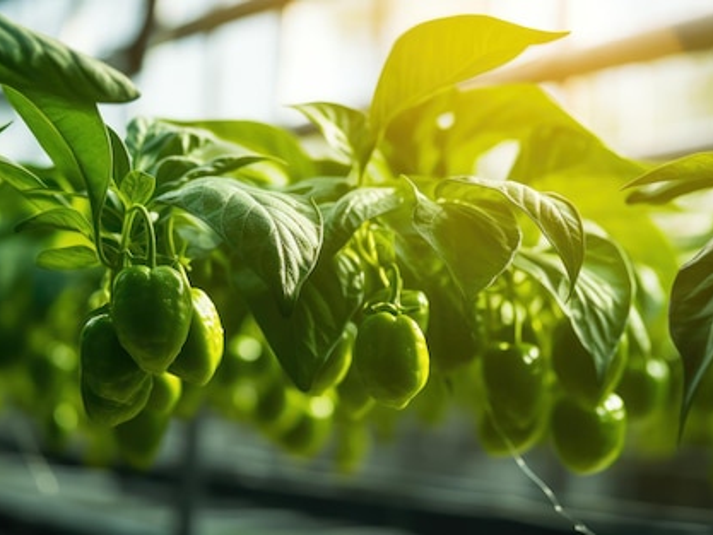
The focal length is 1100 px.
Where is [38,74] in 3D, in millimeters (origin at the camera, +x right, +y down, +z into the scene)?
(-120, -73, 415)

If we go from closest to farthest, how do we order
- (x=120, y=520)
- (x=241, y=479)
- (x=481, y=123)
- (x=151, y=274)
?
(x=151, y=274), (x=481, y=123), (x=120, y=520), (x=241, y=479)

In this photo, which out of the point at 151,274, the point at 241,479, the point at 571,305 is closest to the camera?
the point at 151,274

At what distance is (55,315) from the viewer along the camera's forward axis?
3.49ft

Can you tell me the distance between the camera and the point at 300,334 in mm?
520

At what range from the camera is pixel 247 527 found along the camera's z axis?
1491 millimetres

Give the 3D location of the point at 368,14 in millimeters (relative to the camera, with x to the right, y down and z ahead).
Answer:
(33, -694, 3019)

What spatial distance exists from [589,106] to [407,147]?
1747 mm

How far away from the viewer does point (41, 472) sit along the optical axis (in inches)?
83.8

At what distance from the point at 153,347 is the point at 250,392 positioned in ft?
2.03

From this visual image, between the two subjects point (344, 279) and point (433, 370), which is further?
point (433, 370)

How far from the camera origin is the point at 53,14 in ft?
14.1

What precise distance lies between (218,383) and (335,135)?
263 millimetres

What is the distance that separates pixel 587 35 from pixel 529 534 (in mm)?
533

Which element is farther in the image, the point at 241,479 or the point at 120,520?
the point at 241,479

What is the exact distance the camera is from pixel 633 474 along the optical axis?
2337 mm

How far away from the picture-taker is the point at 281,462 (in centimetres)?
234

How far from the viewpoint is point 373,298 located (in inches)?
22.2

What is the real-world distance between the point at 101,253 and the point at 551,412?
11.3 inches

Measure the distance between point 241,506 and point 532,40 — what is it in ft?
4.61

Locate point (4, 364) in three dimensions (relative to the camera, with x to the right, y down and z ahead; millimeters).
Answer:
(-339, 94, 1063)

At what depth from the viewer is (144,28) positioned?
130 centimetres

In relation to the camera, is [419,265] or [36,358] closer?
[419,265]
